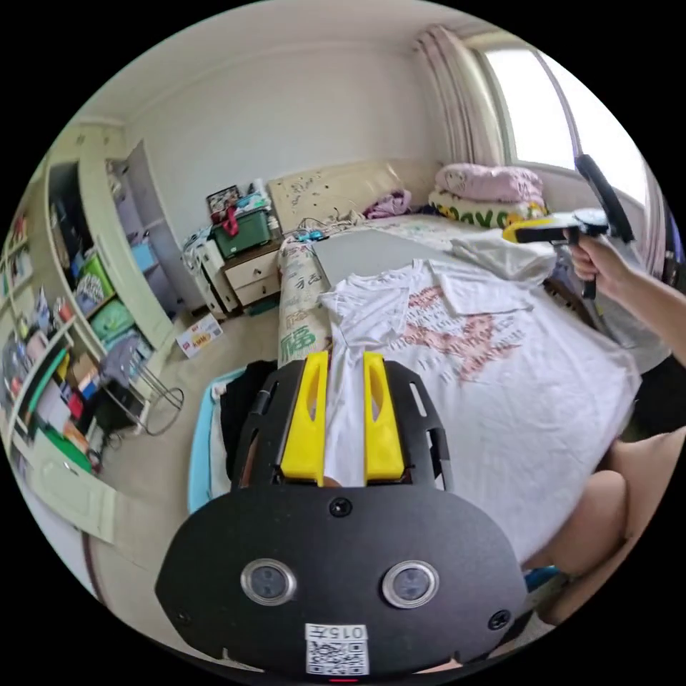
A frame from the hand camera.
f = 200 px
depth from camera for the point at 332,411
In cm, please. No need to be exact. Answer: about 33 cm
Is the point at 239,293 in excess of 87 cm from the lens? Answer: yes
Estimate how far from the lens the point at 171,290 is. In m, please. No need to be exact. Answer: about 2.12 m
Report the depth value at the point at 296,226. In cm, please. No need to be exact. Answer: about 211 cm
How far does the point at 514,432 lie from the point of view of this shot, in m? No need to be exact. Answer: about 0.22 m
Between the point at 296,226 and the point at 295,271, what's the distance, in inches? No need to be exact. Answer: about 58 in
